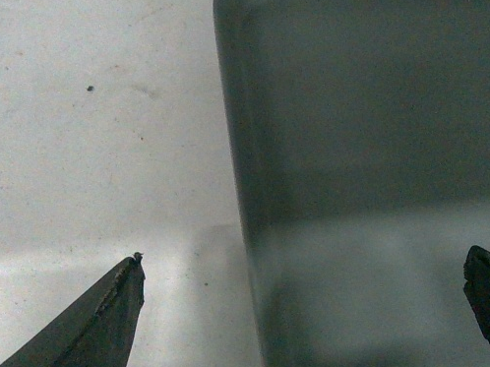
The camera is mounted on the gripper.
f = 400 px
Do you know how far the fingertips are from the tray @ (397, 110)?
0.083 metres.

